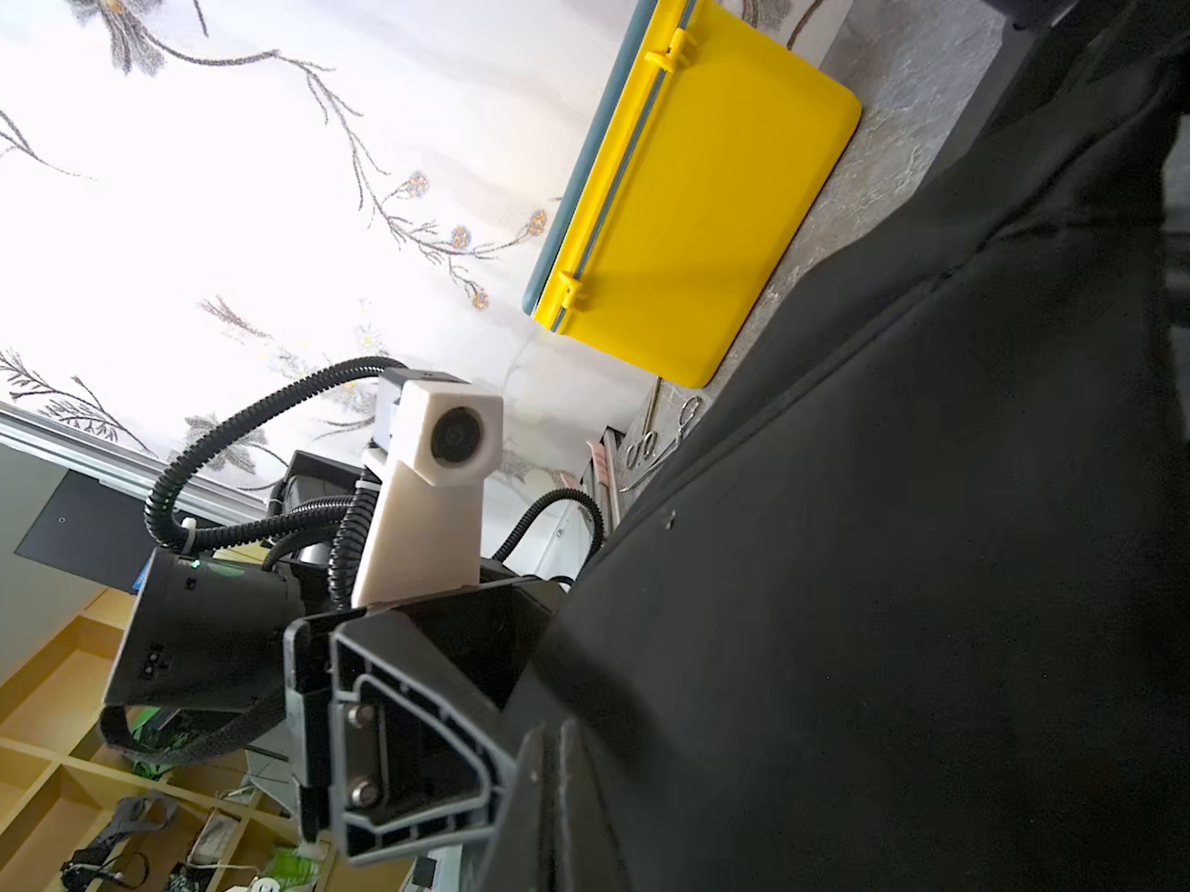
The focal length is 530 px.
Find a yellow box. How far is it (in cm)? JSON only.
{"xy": [733, 123], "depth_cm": 33.9}
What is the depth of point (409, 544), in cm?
18.6
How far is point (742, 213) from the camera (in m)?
0.36
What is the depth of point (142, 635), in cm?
19.7
